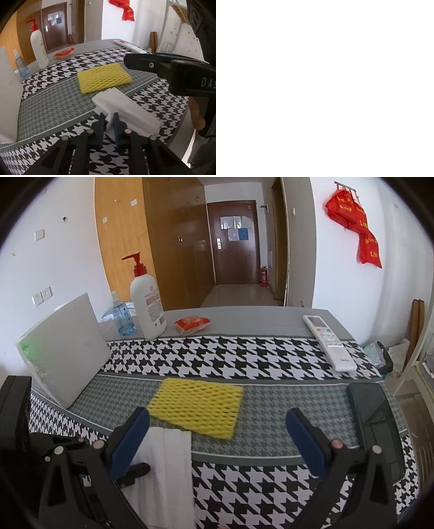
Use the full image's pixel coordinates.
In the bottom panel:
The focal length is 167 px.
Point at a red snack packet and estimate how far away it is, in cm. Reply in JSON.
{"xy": [192, 323], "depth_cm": 34.2}
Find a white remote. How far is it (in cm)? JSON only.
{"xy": [327, 342], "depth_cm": 25.3}
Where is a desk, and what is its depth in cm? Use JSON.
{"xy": [244, 318], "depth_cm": 39.2}
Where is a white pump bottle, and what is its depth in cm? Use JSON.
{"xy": [147, 307], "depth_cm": 31.4}
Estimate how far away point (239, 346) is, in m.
0.305
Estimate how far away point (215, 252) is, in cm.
307.6
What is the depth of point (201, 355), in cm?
29.4
